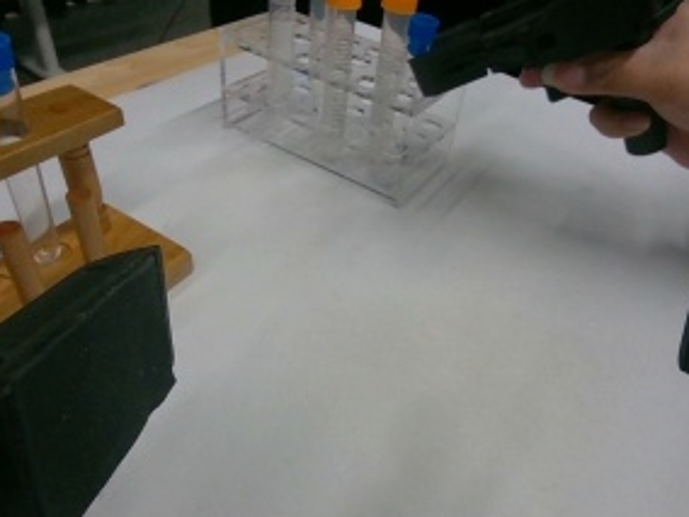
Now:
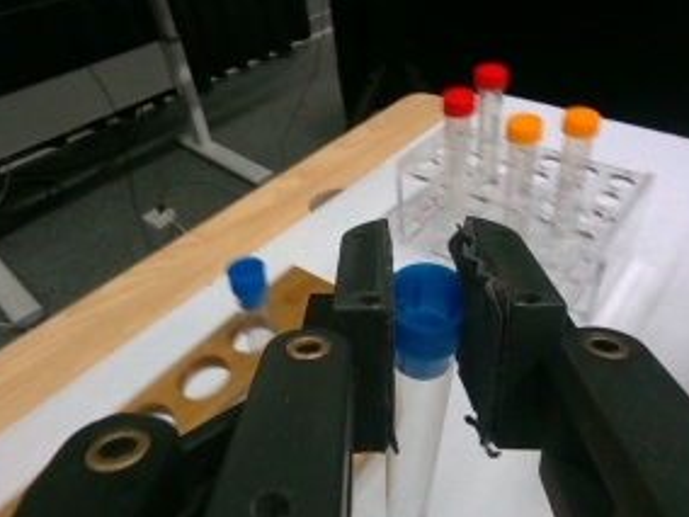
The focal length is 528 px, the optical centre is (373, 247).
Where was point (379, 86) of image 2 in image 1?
hidden
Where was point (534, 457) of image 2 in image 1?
[320, 310]
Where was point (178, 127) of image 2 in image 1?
[19, 48]
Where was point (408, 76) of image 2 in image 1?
hidden
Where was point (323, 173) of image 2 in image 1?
[157, 65]
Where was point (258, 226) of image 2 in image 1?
hidden
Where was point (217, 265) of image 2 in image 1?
hidden
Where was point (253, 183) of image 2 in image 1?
hidden
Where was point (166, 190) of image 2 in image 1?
out of view
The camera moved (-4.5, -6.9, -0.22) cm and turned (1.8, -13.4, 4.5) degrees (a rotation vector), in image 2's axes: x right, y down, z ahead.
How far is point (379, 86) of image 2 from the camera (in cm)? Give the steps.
Match in image 1: hidden, so can't triangulate
Depth ≈ 157.0 cm
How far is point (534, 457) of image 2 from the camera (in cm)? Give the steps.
Match in image 1: (320, 310)
Lens distortion: small
Without the rotation = (320, 310) rotated by (-1.8, 13.4, -4.5) degrees = (450, 326)
Shift in y = 326 − 457 = -131 px
Pixels from centre = 326 − 247 = 79 px
Depth = (focal length × move down − pixels from centre × move ahead) ÷ shift = (528 × (-6.9) − 79 × (-0.22)) ÷ (-131) = (-3643.2 − (-17.38)) ÷ (-131) = -3625.82 ÷ (-131) = 27.7 cm
